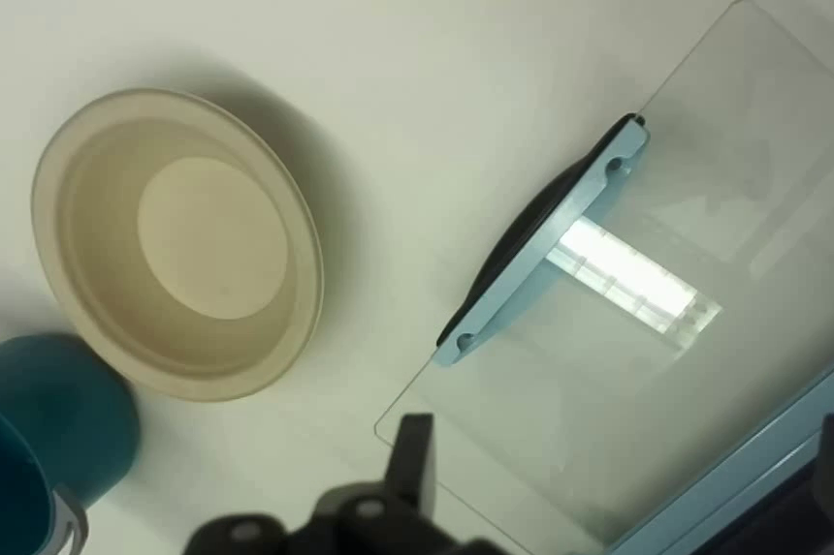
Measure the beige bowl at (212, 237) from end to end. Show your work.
Physical size ≈ 15.6 cm
Endpoints: (104, 97), (251, 392)
Apparent size = √((251 - 104)² + (392 - 97)²) = 330 px
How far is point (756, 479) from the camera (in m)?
0.318
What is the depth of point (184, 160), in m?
0.373
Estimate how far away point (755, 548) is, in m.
0.360
